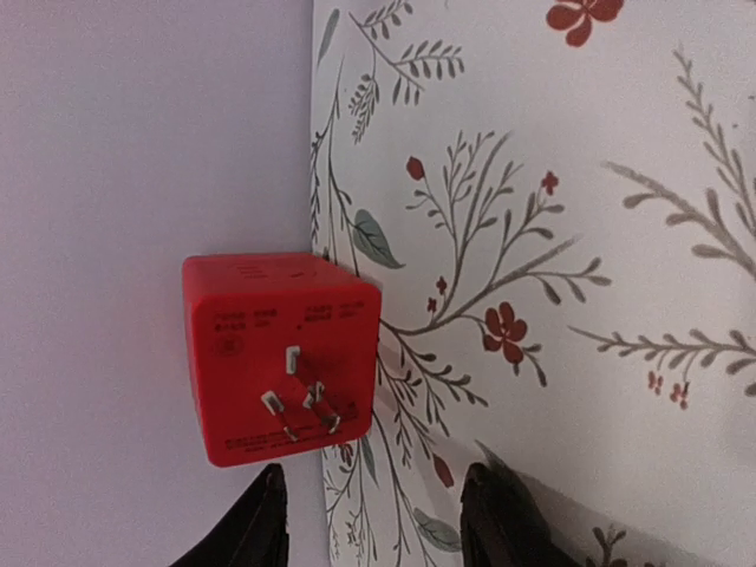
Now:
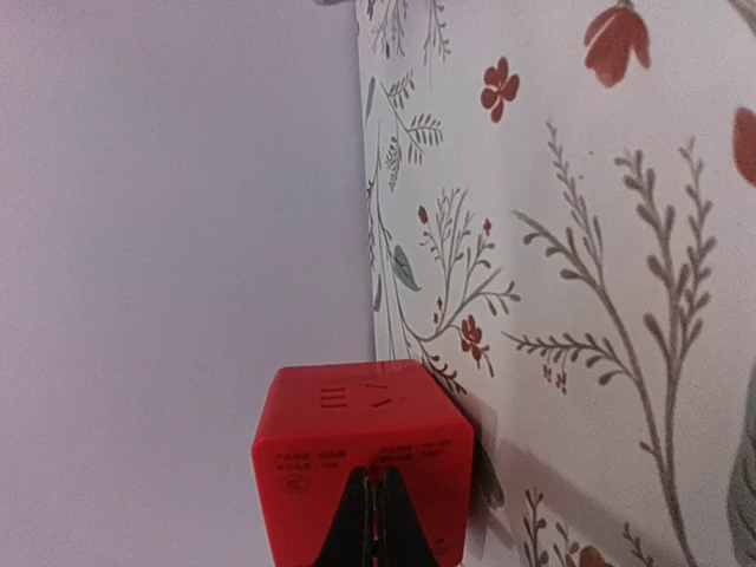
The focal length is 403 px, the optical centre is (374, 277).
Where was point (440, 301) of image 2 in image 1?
[442, 283]
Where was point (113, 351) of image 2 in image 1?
out of view
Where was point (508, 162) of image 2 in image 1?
[599, 97]
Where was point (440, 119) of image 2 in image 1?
[460, 45]
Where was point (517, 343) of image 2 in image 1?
[600, 342]
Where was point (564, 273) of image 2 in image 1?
[699, 249]
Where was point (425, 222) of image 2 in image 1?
[420, 178]
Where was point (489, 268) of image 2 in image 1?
[550, 239]
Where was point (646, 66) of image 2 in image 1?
out of view
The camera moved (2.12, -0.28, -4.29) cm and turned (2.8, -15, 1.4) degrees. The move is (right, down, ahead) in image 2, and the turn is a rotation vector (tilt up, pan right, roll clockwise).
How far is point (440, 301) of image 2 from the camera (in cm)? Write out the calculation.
In image 1: (442, 283)
Lens distortion: small
With the camera's turn undone = (442, 283) rotated by (-2.8, 15, -1.4) degrees = (559, 301)
Parallax in x = 559 - 440 = 119 px
Pixels from centre = 559 - 374 = 185 px
Depth = (focal length · move right - pixels from centre · move ahead) / parallax = (403 · 2.12 - 185 · (-4.29)) / 119 = (854.36 - (-793.65)) / 119 = 1648.01 / 119 = 13.8 cm
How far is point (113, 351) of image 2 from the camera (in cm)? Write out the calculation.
In image 1: out of view, so can't triangulate
Estimated depth ≈ 19.9 cm
